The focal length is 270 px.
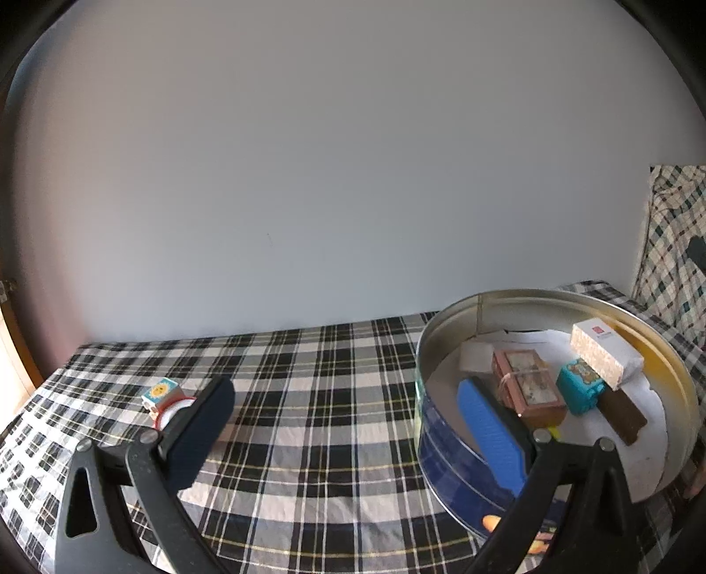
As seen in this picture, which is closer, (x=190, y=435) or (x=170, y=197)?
(x=190, y=435)

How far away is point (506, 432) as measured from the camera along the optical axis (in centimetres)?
6.6

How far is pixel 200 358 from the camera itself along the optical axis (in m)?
0.326

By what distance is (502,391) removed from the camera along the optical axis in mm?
160

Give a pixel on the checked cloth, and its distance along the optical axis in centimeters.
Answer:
(308, 397), 24.6 centimeters

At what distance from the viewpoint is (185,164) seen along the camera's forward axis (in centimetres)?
28.9

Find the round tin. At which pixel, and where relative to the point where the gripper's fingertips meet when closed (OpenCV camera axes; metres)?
[441,463], offset (0.054, 0.055, -0.007)

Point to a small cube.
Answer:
(159, 390)

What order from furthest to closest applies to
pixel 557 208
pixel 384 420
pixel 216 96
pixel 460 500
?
pixel 557 208
pixel 216 96
pixel 384 420
pixel 460 500

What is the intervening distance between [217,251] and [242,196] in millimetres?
83

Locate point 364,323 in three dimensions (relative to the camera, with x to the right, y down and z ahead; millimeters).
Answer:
(27, 29, 371)

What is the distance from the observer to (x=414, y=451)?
0.175 metres

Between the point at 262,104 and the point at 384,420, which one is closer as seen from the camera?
the point at 384,420

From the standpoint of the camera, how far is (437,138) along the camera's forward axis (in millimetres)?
285

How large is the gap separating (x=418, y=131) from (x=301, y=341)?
1.024ft

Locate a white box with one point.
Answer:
(605, 353)

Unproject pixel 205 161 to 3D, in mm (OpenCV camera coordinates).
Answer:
(-186, -188, 290)

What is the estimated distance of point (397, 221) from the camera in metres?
0.329

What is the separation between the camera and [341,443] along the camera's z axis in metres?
0.192

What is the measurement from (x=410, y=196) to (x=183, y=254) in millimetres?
324

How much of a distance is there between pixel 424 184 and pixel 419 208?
3.2cm
